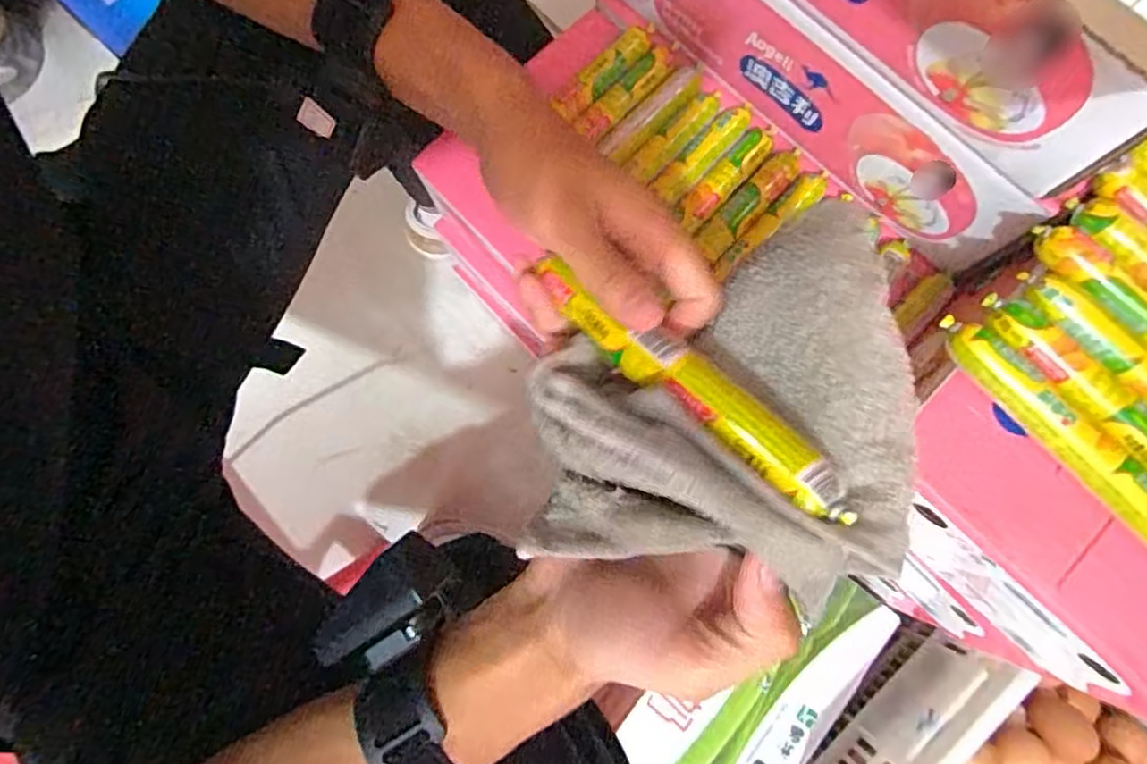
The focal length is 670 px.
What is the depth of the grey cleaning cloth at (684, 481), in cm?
25.7
